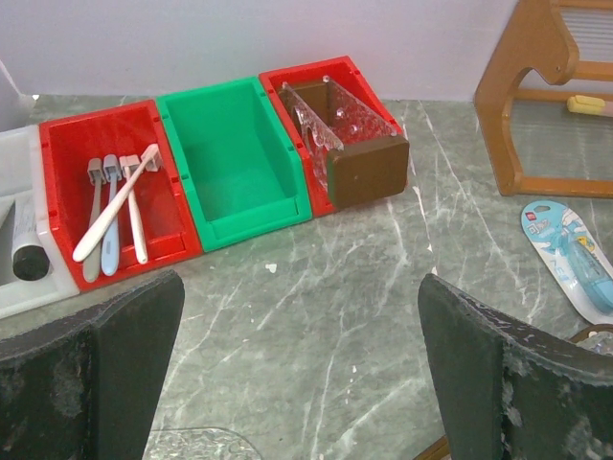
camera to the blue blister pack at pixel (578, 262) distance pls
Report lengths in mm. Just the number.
450
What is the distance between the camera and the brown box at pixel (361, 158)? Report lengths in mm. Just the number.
374
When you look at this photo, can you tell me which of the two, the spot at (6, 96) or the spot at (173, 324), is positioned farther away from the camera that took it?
spot at (6, 96)
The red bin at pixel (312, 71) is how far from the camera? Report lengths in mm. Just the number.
501
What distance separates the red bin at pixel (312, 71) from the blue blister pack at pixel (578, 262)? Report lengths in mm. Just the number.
376
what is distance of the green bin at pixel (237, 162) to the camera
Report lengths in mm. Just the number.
516
